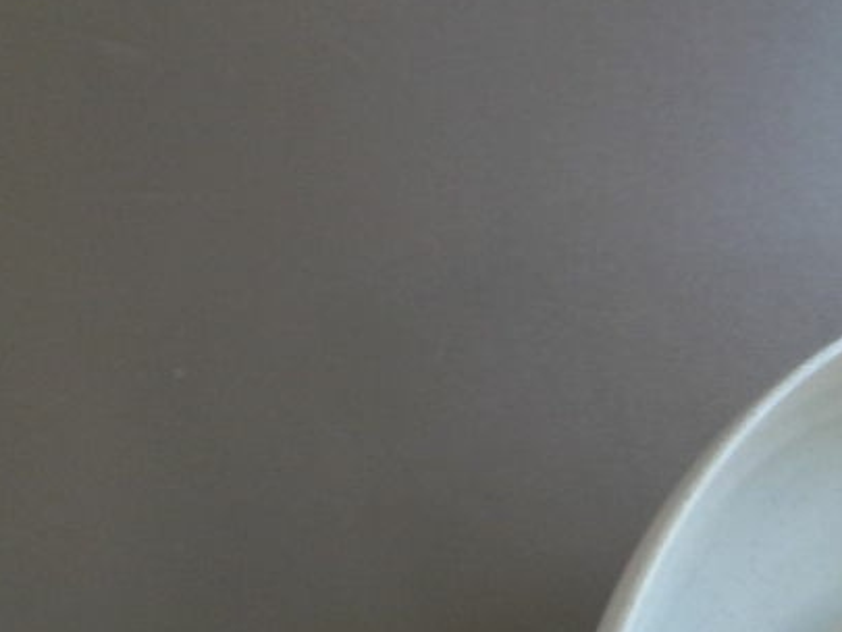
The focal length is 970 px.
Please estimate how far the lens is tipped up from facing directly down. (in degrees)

16

